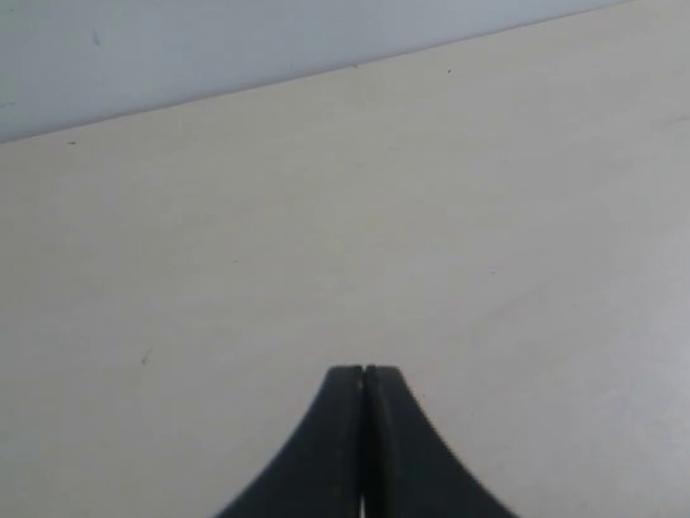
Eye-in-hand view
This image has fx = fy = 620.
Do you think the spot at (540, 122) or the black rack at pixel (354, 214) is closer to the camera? This image doesn't seem to have a black rack in it.
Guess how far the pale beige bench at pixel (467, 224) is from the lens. Looks like 32 cm.
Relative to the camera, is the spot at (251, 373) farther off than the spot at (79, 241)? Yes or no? No.
